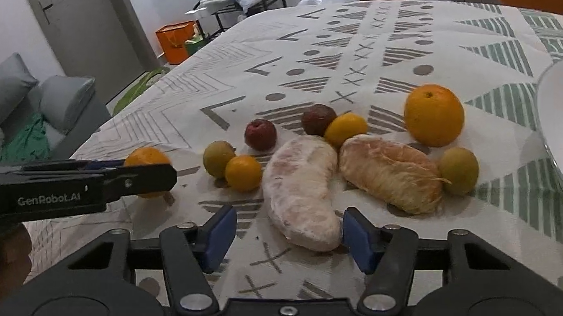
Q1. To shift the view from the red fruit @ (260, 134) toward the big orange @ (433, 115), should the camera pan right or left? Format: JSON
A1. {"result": "right"}

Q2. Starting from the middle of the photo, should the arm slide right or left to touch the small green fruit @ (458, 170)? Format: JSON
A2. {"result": "right"}

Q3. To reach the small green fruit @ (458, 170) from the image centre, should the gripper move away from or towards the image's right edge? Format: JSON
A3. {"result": "towards"}

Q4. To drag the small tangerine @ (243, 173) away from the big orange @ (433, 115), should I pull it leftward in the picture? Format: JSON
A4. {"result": "yes"}

